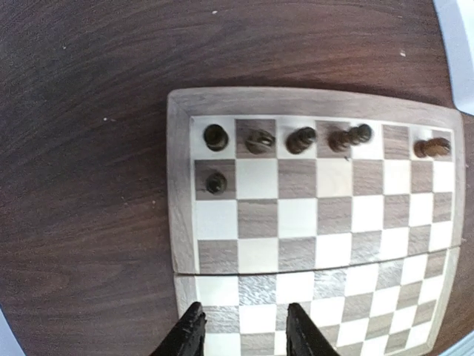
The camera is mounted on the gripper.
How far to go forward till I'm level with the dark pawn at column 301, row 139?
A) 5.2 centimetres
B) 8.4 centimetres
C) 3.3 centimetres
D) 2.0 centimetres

B

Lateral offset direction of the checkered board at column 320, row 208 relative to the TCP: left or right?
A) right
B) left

A

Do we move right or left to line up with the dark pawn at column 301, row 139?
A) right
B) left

A

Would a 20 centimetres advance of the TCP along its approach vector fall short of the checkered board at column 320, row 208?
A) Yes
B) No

B

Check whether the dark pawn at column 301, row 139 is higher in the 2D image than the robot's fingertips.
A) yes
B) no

A

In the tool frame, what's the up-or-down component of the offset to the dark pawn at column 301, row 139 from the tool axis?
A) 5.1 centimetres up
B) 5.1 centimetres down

A

